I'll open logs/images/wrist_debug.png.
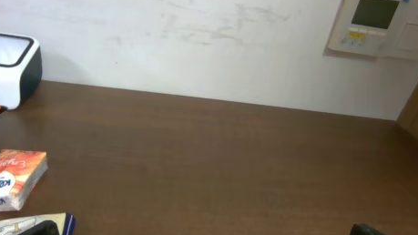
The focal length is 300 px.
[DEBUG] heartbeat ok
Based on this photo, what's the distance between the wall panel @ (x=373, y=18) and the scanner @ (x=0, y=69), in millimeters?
~690 mm

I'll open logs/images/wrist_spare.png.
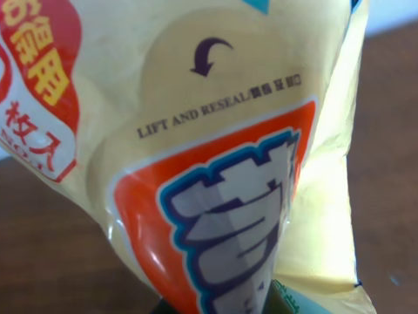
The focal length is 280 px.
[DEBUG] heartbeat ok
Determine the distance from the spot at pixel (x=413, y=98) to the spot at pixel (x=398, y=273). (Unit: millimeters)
~125 mm

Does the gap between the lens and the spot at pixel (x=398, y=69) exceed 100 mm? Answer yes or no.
yes

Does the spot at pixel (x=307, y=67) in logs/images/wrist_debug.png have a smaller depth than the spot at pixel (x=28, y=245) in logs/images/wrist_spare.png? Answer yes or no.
no

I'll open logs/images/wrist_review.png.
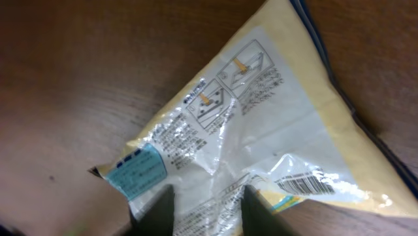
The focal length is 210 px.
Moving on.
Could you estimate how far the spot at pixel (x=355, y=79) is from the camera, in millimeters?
~126 mm

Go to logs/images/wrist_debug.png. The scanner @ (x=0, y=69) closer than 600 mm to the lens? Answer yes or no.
yes

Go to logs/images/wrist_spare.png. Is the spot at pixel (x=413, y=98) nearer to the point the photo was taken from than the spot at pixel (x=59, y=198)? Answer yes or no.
yes

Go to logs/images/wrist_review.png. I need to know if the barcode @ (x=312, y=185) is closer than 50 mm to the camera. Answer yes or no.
no

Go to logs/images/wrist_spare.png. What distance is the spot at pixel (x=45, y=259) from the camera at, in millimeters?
~291 mm

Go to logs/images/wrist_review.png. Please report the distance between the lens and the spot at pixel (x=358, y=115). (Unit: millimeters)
~130 mm

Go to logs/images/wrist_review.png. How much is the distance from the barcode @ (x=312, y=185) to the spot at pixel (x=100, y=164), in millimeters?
~219 mm

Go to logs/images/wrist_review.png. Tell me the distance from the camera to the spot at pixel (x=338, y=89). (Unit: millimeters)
~130 mm

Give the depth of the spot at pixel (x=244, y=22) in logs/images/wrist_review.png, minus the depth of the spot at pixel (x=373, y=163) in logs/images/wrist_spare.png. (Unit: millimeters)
-56 mm

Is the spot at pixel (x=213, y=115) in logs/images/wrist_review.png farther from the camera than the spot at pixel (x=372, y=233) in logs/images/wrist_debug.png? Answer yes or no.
yes

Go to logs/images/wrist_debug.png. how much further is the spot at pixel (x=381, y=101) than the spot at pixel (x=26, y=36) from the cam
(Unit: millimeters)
~193 mm

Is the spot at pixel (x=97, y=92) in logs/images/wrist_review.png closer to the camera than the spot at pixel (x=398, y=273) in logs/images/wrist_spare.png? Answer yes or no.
no

